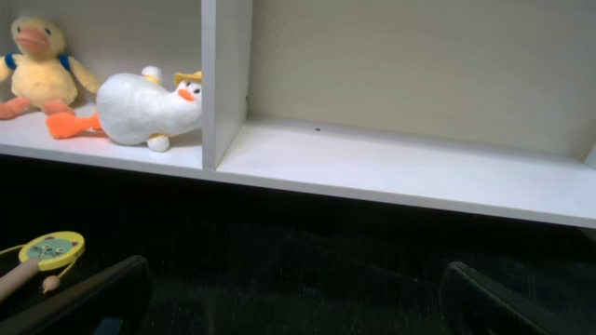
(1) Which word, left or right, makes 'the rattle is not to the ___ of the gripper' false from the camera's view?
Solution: left
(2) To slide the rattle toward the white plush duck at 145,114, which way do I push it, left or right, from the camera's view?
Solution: right
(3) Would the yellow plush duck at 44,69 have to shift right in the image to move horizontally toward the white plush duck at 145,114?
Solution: yes
